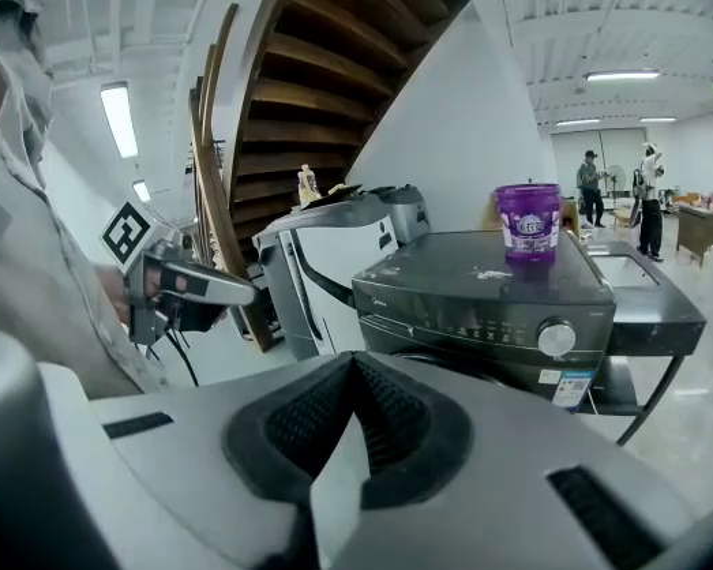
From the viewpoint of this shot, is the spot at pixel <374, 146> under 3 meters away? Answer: Yep
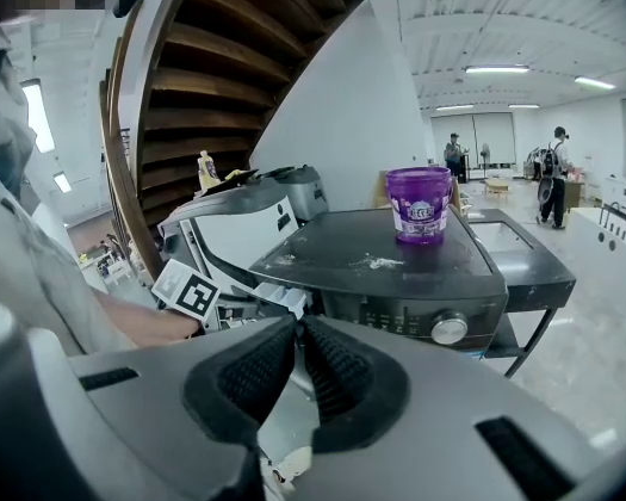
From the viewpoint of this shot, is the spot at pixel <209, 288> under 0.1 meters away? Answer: Nope
